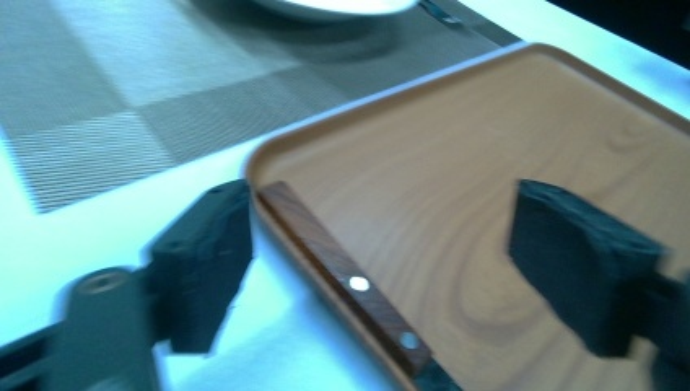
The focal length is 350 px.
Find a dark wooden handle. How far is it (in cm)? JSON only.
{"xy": [409, 351], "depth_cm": 12.6}
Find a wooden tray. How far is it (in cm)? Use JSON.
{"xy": [404, 170], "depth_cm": 20.6}
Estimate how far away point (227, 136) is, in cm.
19.7
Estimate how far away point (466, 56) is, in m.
0.338
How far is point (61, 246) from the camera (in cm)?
13.8
